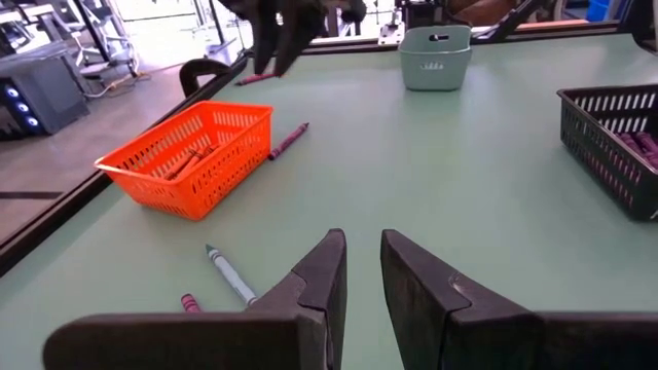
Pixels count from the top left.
Operator: What lateral and vertical jog brings the TCP onto the line toward the black basket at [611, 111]? No need to be exact.
Robot: Roughly 28 cm right and 1 cm up.
Operator: Could you tell me how far to the left or right the purple crayon at [293, 137] is from the fingers? No need to be exact.
Robot: About 6 cm left, I think.
Operator: Tell me how much farther the gripper must advance to line up with the purple crayon at [293, 137]. No need to be exact.
Robot: 35 cm in the pointing direction.
Operator: Going 10 cm along the direction the fingers point: short of the black basket still? Return a boolean.
Robot: True
